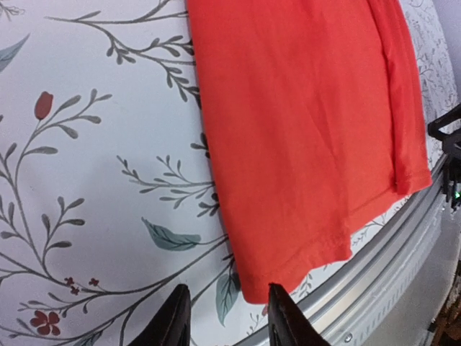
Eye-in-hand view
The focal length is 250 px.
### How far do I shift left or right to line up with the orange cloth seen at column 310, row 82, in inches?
About 1.9 in to the right, I think.

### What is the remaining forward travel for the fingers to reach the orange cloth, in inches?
The orange cloth is 3.2 in ahead.

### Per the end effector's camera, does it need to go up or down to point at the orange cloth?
That's a move up.

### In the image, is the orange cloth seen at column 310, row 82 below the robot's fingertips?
No.

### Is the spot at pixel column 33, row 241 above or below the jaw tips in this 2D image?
The spot at pixel column 33, row 241 appears above the jaw tips in the 2D image.

